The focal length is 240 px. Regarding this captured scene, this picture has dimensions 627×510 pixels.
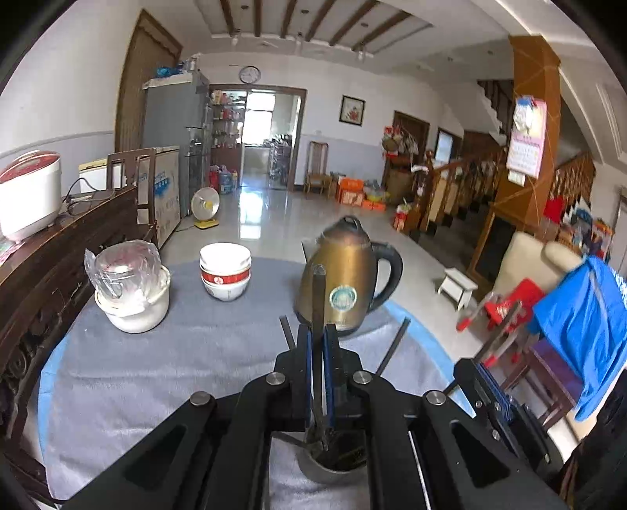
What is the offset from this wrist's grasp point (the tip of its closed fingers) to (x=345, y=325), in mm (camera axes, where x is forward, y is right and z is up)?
(341, 66, -79)

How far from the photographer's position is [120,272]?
1.061 feet

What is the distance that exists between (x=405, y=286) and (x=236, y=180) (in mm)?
3456

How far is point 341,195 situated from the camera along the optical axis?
4.05 meters

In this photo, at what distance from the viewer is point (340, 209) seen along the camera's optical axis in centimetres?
373.4

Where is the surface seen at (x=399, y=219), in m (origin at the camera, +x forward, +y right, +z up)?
(3.193, 1.220, 0.705)

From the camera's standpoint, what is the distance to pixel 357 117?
12.908 ft

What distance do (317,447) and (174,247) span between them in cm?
215.7

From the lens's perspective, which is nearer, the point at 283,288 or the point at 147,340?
the point at 147,340

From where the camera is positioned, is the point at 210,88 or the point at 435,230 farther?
the point at 210,88

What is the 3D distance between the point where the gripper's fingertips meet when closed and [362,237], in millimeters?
327

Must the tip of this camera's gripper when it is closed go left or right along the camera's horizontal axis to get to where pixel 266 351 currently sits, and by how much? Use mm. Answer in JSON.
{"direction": "left", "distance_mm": 86}

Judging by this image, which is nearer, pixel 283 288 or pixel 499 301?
pixel 283 288

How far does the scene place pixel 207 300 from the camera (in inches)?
20.66

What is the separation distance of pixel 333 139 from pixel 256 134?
4.811 feet

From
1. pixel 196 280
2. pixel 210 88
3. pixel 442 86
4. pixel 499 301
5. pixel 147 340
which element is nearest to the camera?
pixel 147 340

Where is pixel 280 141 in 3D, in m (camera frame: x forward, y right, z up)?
(4.135, -0.618, 2.450)

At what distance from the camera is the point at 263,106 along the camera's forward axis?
367.2 cm

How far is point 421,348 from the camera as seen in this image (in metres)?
0.45

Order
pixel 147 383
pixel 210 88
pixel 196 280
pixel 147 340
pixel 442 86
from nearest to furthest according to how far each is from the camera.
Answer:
1. pixel 147 383
2. pixel 147 340
3. pixel 196 280
4. pixel 210 88
5. pixel 442 86

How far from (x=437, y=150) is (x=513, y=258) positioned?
4.42 metres

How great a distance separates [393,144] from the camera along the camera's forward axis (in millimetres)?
4283

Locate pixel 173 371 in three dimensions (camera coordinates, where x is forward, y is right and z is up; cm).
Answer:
(34.1, -24.2, -17.8)

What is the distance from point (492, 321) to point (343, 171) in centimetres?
385.2

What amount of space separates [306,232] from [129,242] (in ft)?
7.70

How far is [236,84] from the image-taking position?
125.66 inches

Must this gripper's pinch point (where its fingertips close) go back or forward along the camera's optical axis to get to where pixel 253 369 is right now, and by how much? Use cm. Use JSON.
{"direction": "forward", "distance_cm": 25.4}
